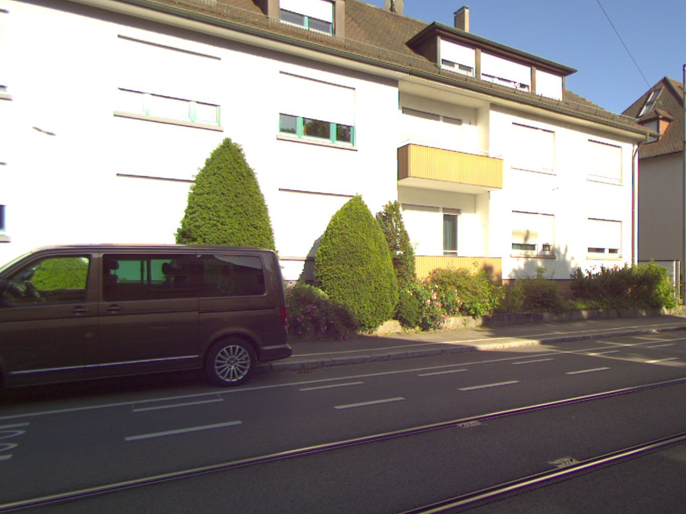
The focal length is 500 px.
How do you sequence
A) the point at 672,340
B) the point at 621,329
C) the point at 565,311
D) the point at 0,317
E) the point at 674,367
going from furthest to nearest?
1. the point at 565,311
2. the point at 621,329
3. the point at 672,340
4. the point at 674,367
5. the point at 0,317

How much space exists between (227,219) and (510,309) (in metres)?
8.54

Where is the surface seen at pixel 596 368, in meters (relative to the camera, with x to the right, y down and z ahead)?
(4.05, 1.71, 7.62)

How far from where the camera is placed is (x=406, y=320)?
41.0 ft

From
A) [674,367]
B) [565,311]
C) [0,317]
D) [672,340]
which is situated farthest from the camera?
[565,311]

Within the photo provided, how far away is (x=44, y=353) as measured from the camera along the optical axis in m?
6.45

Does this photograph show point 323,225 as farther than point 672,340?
Yes

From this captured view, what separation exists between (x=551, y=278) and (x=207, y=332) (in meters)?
11.5

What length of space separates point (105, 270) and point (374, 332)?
663 cm

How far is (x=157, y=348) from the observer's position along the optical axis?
6.94 m

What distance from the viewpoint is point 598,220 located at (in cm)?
1912

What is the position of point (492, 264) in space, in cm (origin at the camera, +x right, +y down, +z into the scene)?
(478, 24, 1571)

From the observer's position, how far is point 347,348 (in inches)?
393

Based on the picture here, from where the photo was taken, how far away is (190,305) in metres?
7.09

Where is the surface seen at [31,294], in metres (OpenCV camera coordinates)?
(-3.72, 0.44, 6.52)

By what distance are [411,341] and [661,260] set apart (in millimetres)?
16937

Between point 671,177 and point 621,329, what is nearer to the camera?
point 621,329

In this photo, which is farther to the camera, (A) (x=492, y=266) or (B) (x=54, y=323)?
(A) (x=492, y=266)

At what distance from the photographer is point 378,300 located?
39.3 ft

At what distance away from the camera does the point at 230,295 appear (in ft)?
23.9

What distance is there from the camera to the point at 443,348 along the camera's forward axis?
10167 millimetres

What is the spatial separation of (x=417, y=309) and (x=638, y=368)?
582cm

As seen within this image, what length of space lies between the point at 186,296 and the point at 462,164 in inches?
408
